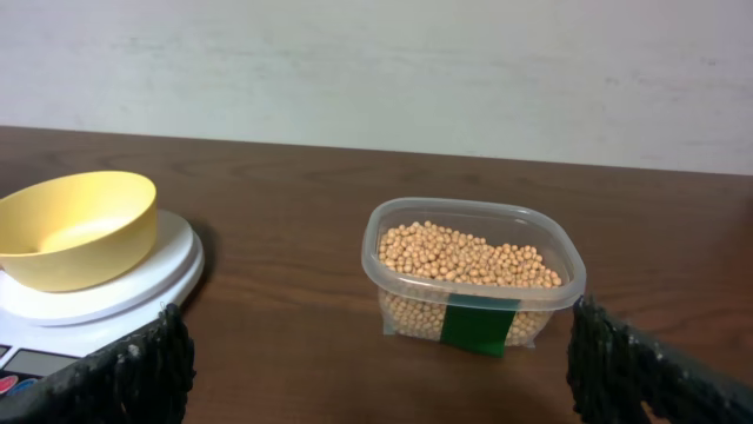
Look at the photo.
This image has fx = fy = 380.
Prompt: Gripper tips nearest to the white scale at (x=59, y=325) or the pale-yellow bowl at (x=77, y=219)?
Response: white scale

